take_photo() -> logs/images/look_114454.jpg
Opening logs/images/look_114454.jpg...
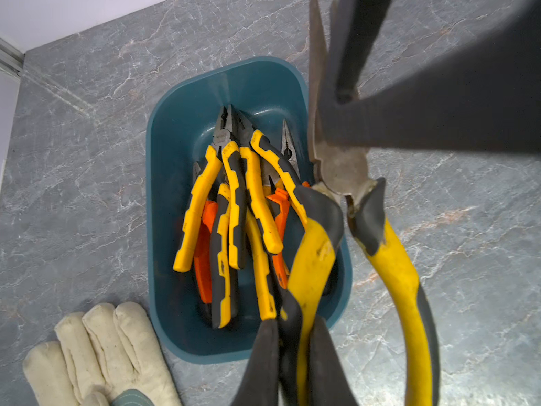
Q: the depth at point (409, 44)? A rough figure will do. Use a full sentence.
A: Looking through the camera, point (409, 44) is about 264mm away.
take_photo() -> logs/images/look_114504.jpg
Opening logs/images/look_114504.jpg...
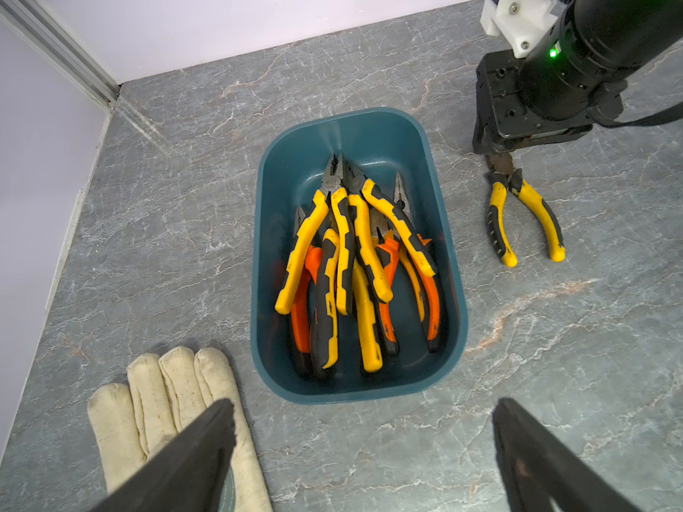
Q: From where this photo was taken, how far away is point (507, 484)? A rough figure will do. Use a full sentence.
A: Point (507, 484) appears at a camera distance of 77mm.
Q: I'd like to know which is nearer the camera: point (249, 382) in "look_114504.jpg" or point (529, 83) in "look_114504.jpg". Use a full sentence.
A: Out of point (249, 382) in "look_114504.jpg" and point (529, 83) in "look_114504.jpg", closest to the camera is point (529, 83) in "look_114504.jpg".
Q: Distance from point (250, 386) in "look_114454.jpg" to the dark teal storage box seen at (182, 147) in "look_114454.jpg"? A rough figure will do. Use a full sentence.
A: Taking depth into account, the dark teal storage box seen at (182, 147) in "look_114454.jpg" and point (250, 386) in "look_114454.jpg" are 263mm apart.
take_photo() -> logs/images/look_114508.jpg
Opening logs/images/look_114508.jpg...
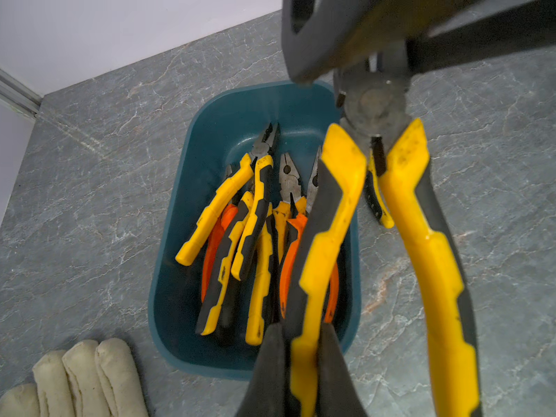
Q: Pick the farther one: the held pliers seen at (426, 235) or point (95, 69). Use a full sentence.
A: Out of the held pliers seen at (426, 235) and point (95, 69), the one further from the camera is point (95, 69).
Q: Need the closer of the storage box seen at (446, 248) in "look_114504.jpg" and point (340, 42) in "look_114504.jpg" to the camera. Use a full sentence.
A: Between the storage box seen at (446, 248) in "look_114504.jpg" and point (340, 42) in "look_114504.jpg", the one closer to the camera is the storage box seen at (446, 248) in "look_114504.jpg".
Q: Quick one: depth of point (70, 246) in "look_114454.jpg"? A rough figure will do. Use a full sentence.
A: The distance from the camera to point (70, 246) in "look_114454.jpg" is 316mm.
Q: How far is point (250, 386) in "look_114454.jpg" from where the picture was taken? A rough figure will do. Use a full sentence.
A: From where the picture was taken, point (250, 386) in "look_114454.jpg" is about 62mm away.
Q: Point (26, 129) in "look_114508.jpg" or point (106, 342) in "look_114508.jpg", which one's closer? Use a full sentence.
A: Of the two, point (106, 342) in "look_114508.jpg" and point (26, 129) in "look_114508.jpg", the one nearest the camera is point (106, 342) in "look_114508.jpg".
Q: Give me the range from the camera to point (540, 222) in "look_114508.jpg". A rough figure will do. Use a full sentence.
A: Looking through the camera, point (540, 222) in "look_114508.jpg" is about 194mm away.
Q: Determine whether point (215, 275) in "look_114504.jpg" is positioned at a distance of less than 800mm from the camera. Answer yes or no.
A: Yes
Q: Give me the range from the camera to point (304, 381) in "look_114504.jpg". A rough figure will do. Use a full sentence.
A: The distance between the lens and point (304, 381) in "look_114504.jpg" is 249mm.
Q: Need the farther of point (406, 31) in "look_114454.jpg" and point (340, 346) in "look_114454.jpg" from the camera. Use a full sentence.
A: Between point (406, 31) in "look_114454.jpg" and point (340, 346) in "look_114454.jpg", the more distant from the lens is point (406, 31) in "look_114454.jpg".
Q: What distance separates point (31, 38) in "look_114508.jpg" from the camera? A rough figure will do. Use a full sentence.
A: Point (31, 38) in "look_114508.jpg" sits 415mm from the camera.
